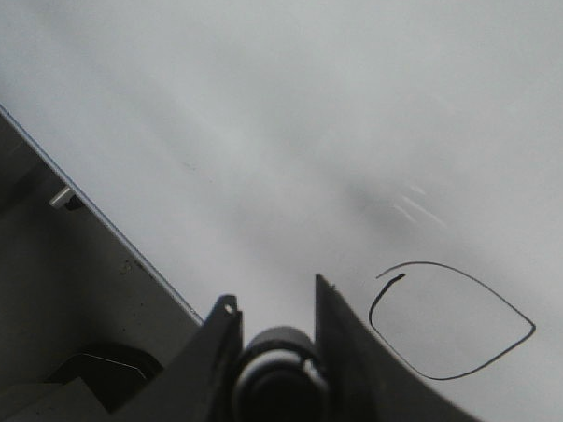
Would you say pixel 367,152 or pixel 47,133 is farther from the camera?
Pixel 47,133.

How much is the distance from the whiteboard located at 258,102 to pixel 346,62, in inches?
2.8 inches.

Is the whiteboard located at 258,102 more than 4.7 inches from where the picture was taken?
Yes.

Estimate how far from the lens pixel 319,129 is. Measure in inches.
10.4 inches.

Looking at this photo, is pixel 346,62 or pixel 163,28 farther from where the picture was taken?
Pixel 163,28.

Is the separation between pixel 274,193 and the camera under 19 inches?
Yes.

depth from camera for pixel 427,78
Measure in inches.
8.3 inches.

